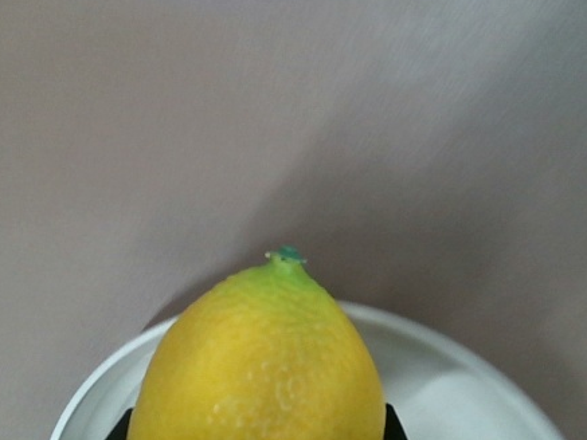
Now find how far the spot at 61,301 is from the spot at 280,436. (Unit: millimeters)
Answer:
146 mm
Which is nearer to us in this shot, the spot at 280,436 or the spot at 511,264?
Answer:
the spot at 280,436
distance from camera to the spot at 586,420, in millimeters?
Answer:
180 mm
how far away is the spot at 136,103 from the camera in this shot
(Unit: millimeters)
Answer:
195 mm
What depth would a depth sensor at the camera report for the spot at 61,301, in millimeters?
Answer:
214 mm
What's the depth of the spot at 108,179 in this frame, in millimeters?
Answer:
201 mm
